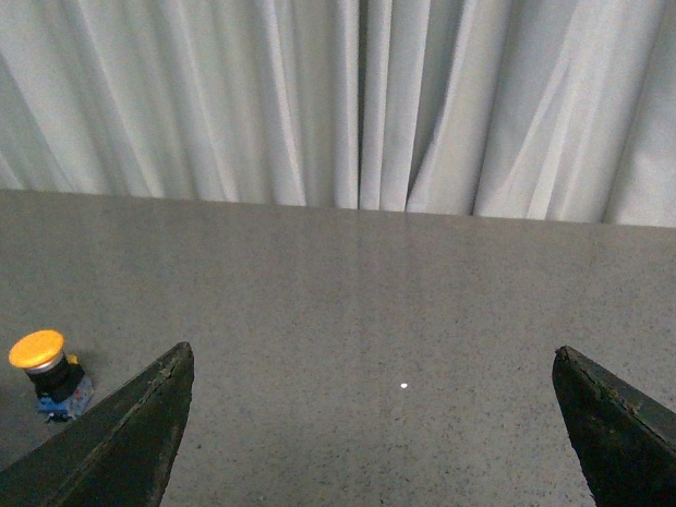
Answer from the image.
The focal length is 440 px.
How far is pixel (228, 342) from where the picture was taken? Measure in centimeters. 42.0 centimeters
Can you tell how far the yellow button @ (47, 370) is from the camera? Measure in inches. 12.7 inches
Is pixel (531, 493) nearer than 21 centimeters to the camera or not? no
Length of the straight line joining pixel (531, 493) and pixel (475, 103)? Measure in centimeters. 45.2 centimeters
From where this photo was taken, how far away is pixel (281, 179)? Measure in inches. 26.6 inches
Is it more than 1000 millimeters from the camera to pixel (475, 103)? no
